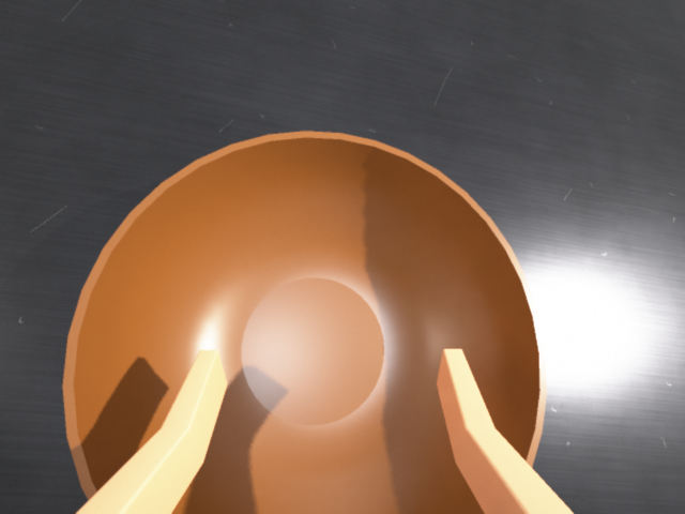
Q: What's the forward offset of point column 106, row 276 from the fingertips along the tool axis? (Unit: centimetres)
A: 1.6 centimetres
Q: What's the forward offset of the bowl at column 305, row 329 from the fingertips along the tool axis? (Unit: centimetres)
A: 4.8 centimetres
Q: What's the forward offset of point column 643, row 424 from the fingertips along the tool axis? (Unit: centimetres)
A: 4.0 centimetres
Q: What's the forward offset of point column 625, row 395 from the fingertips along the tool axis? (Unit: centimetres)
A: 5.0 centimetres
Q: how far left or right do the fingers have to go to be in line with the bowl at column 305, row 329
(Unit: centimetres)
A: 1.5 centimetres left
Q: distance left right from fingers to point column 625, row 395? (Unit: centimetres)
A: 16.8 centimetres right
